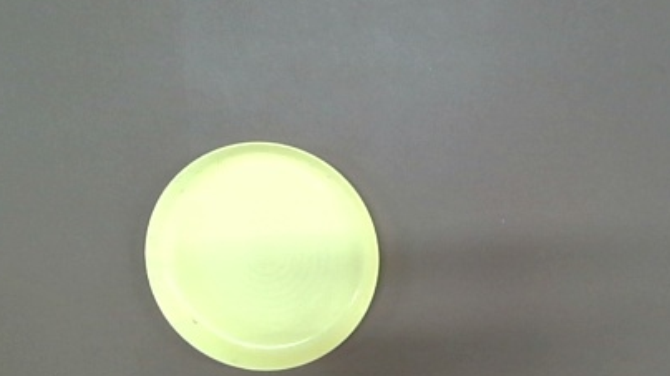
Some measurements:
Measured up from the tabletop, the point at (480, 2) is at 0.0 centimeters.
